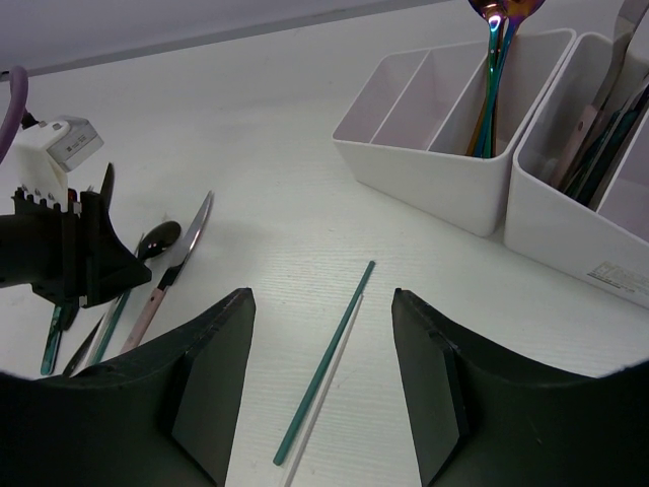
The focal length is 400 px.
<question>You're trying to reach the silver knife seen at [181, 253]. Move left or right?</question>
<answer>left</answer>
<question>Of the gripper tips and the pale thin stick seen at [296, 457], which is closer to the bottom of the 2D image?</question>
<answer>the pale thin stick seen at [296, 457]</answer>
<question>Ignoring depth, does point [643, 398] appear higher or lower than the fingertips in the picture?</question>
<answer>lower</answer>
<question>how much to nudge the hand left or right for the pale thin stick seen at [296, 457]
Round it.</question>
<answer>left by 2 centimetres</answer>
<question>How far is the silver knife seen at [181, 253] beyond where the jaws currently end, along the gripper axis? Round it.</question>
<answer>19 centimetres</answer>
